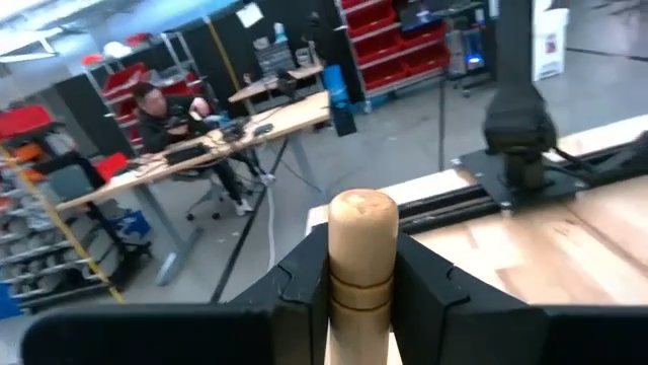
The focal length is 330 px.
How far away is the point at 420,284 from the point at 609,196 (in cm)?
56.6

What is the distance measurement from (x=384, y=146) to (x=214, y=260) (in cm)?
184.1

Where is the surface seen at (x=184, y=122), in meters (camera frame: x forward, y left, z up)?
(2.374, 1.032, 0.460)

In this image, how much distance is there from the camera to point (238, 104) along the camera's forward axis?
14.787 feet

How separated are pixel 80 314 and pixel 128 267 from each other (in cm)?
298.8

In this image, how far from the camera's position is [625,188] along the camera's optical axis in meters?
0.478

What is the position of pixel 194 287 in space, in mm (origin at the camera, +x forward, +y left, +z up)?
(2147, 868, -671)

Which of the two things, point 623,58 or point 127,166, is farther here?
point 623,58

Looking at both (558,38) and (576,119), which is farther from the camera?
(558,38)

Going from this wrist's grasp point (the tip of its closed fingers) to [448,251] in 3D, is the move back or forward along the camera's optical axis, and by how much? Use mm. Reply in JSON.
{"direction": "forward", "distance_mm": 377}

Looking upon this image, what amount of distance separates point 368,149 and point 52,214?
96.48 inches

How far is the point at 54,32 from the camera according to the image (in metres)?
4.218

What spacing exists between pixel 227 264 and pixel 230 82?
10.249 feet

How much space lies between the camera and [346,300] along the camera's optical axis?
84 mm

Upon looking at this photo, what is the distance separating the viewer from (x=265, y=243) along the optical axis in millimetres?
2339

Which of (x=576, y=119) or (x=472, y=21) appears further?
(x=472, y=21)

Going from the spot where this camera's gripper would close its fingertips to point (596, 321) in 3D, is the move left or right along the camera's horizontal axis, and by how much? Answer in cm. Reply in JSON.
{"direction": "right", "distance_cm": 1.9}

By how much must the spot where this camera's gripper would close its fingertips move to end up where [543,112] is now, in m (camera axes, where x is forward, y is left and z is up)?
(0.341, -0.290, 0.121)

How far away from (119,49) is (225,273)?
3.707 metres

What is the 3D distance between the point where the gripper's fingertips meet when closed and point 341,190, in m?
2.558

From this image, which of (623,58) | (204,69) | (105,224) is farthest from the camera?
(204,69)

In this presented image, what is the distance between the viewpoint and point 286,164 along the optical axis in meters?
3.561

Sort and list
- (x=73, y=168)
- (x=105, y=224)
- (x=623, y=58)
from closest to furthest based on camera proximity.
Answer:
(x=73, y=168), (x=105, y=224), (x=623, y=58)

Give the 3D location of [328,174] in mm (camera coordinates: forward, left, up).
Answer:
(2985, -17, 96)

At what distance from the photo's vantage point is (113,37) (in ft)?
14.267

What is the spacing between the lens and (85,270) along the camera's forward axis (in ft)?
7.595

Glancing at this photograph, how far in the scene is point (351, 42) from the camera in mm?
4048
